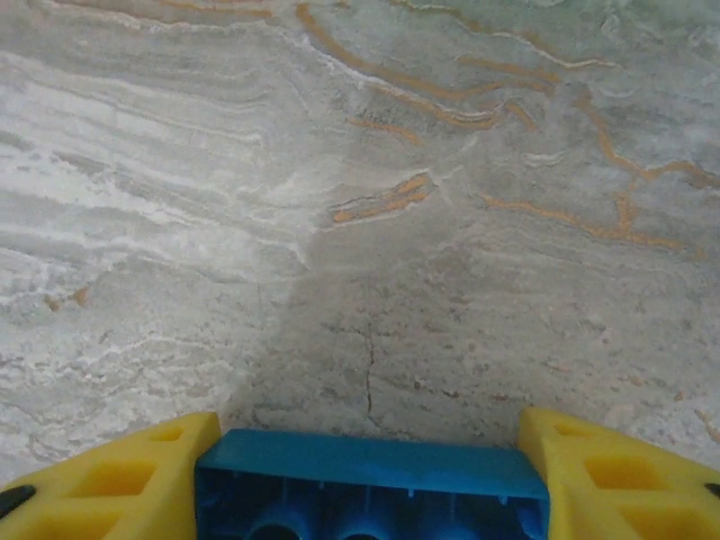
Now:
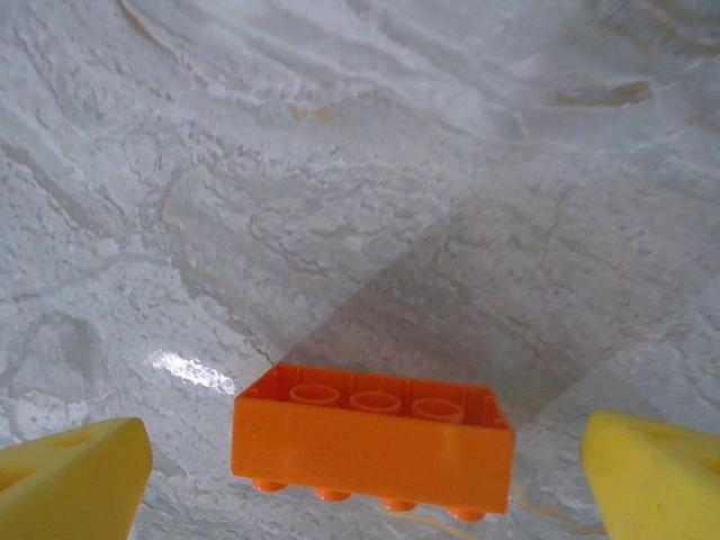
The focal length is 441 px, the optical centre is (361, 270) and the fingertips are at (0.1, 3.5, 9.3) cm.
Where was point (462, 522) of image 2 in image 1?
out of view
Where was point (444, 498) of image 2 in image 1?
out of view
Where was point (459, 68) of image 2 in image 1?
[215, 209]
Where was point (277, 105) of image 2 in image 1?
[28, 299]
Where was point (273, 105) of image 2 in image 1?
[24, 300]
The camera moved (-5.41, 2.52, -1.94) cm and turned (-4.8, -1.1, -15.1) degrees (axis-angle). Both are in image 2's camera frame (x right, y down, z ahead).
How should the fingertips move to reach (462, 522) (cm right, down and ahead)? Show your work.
Match in image 1: out of view, so can't triangulate
Depth by eye ≈ 12.7 cm
Right of the camera = (x - centre x) · depth / focal length = (462 - 361) · 12.7 / 441 = 2.9 cm
Down from the camera = (y - centre y) · depth / focal length = (522 - 270) · 12.7 / 441 = 7.3 cm
Offset = (right, down, depth) - fingertips = (2.9, 7.3, 12.7) - (0.1, 3.5, 9.3) = (2.8, 3.8, 3.4) cm
Between the fingers? no
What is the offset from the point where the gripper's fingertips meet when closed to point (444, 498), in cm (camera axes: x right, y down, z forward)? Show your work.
Match in image 1: out of view, so can't triangulate
Depth by eye ≈ 9.5 cm
Right of the camera = (x - centre x) · depth / focal length = (444 - 361) · 9.5 / 441 = 1.8 cm
Down from the camera = (y - centre y) · depth / focal length = (498 - 270) · 9.5 / 441 = 4.9 cm
Offset = (right, down, depth) - fingertips = (1.8, 4.9, 9.5) - (0.1, 3.5, 9.3) = (1.7, 1.4, 0.2) cm
Between the fingers? maybe
